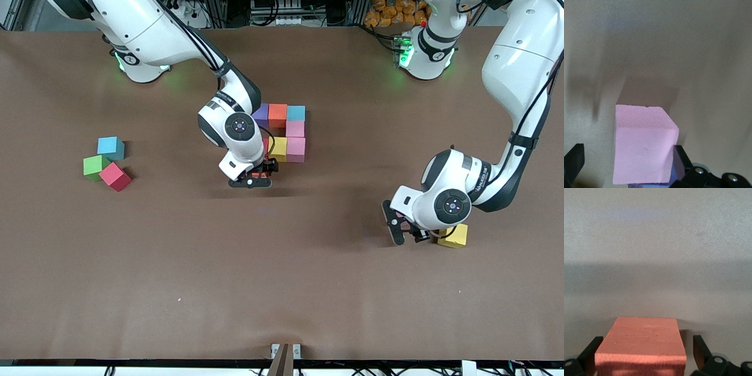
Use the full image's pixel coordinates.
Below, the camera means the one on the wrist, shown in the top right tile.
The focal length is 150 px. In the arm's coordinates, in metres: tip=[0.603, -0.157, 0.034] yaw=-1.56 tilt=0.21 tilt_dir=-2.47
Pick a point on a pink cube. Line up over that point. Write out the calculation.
Pink cube: at (642, 148)
Going straight down, the gripper lands at: (628, 153)
Gap right in the image ≈ 0.013 m
Gap up in the image ≈ 0.016 m
Image right, in the arm's axes = (cos(yaw), sin(yaw)) = (cos(-1.56), sin(-1.56)) = (0.011, -1.000)
Image up, in the arm's axes = (-sin(yaw), cos(yaw)) = (1.000, 0.011)
Move = gap right * image right + gap up * image up = 0.013 * (0.011, -1.000) + 0.016 * (1.000, 0.011) = (0.016, -0.013) m
Target = tip + move = (0.603, -0.157) + (0.016, -0.013) = (0.619, -0.170) m
Distance to move = sqrt(0.016^2 + (-0.013)^2) = 0.021 m
Lined up already (within 0.02 m)? 0.021 >= 0.02, so no
